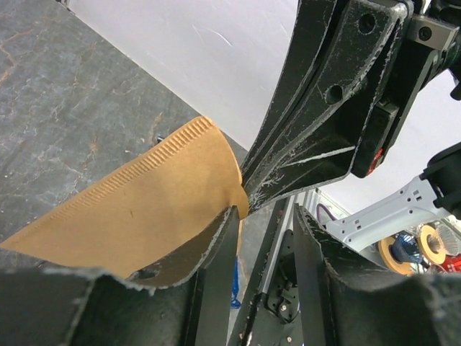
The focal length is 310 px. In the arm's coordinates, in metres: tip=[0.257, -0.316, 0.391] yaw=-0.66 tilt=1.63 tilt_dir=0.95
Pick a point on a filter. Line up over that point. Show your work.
Filter: at (152, 195)
Where the gripper would land: below the image
Gap right in the image ≈ -0.046 m
Gap up in the image ≈ 0.016 m
Image right, in the arm's axes = (cos(yaw), sin(yaw)) = (cos(-0.66), sin(-0.66)) = (0.790, -0.613)
Image up, in the arm's axes = (-sin(yaw), cos(yaw)) = (0.613, 0.790)
Move = gap right · image right + gap up · image up = -0.046 · (0.790, -0.613) + 0.016 · (0.613, 0.790) = (-0.027, 0.041) m
Target = tip + move = (0.257, -0.316) + (-0.027, 0.041) = (0.230, -0.275) m
Length of the move = √((-0.027)² + 0.041²) = 0.049 m
Lined up already (within 0.02 m)? 0.049 ≥ 0.02, so no
